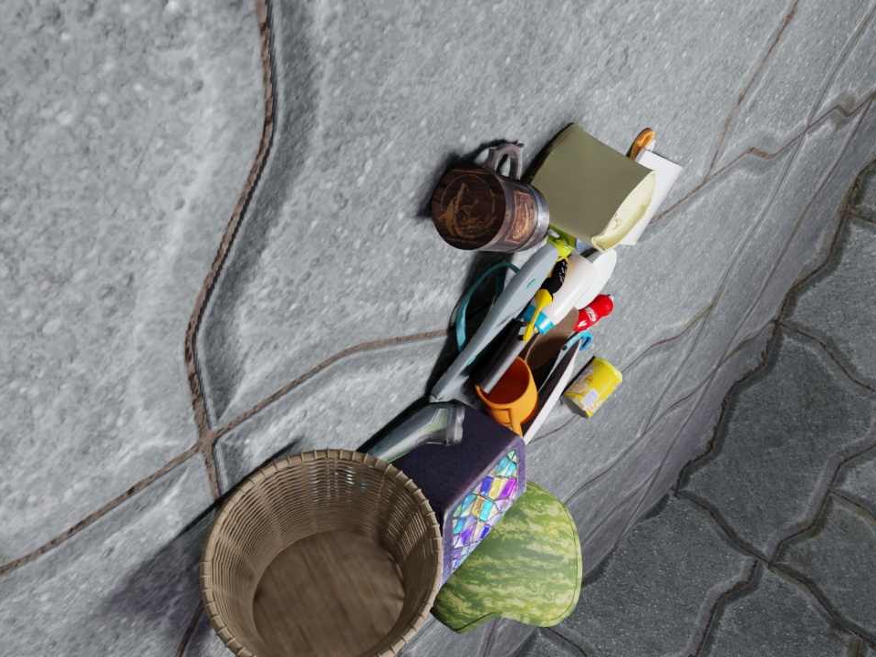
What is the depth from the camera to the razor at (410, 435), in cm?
103.2
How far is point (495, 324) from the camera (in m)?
0.99
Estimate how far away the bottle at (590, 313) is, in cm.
131.9
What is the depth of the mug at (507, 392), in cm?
116.5
